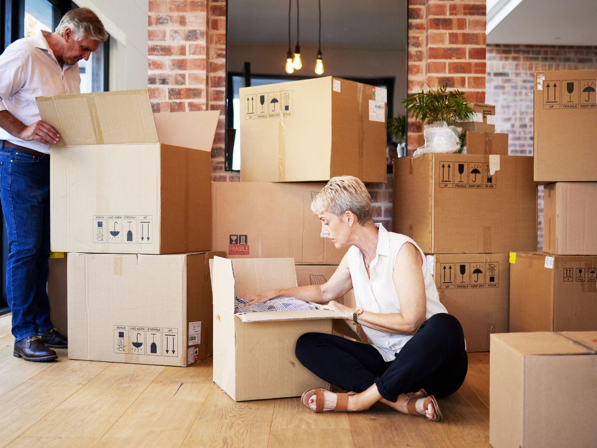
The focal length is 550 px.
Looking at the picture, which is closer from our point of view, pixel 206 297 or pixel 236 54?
pixel 206 297

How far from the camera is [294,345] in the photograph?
6.20 ft

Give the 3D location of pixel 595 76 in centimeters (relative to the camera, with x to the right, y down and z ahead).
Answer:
(120, -59, 217)

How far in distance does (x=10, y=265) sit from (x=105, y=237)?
0.44 meters

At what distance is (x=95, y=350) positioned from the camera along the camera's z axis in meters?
2.36

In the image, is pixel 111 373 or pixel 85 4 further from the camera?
pixel 85 4

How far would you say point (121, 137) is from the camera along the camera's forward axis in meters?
2.30

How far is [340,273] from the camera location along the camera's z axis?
2040 mm

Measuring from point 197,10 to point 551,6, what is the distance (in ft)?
12.6

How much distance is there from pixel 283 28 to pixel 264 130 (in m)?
0.84

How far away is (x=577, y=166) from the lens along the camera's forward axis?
220 cm

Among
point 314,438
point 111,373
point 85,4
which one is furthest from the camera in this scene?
point 85,4

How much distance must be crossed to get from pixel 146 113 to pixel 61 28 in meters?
0.61

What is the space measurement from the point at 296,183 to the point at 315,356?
1058 millimetres

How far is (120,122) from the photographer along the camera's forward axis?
226cm

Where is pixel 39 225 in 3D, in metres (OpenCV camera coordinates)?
(-1.12, 0.01, 2.44)

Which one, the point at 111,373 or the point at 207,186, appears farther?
the point at 207,186

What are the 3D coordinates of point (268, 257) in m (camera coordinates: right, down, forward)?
(-0.14, 0.16, 2.67)

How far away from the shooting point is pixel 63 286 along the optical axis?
8.65 ft

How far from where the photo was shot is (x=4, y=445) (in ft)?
4.95

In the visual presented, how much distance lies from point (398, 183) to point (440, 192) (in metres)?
0.39

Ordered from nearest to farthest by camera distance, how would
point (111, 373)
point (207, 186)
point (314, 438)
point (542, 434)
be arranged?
point (542, 434) < point (314, 438) < point (111, 373) < point (207, 186)

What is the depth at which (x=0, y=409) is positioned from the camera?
1785 millimetres
